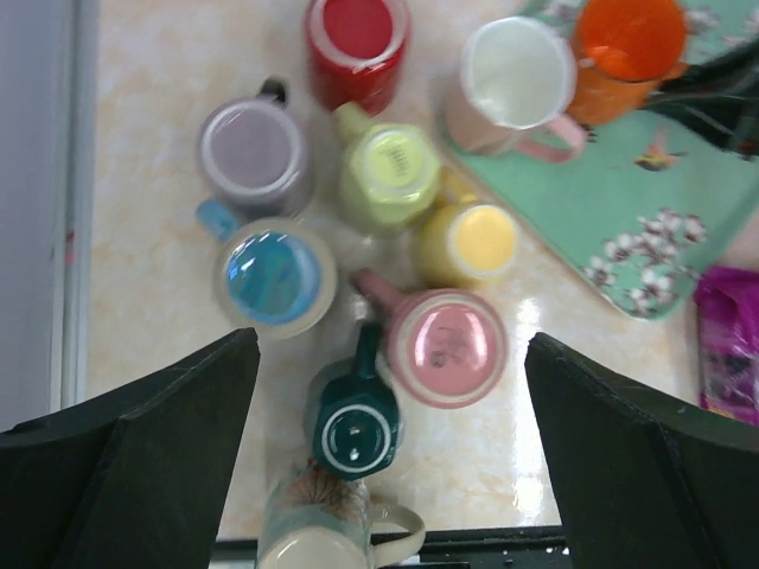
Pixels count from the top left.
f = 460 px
Input: If this image were shown on a transparent display and viewed from its back, is the black handle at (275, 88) to the right or left of the pink ghost-print mug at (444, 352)?
Output: right
Input: To get the purple pouch sliding away from the pink ghost-print mug, which side of it do I hit, right or left, camera view?
Output: left
Input: A tool is carried from the purple pouch straight over to the black handle. Does it head right or left in the picture?
Output: left
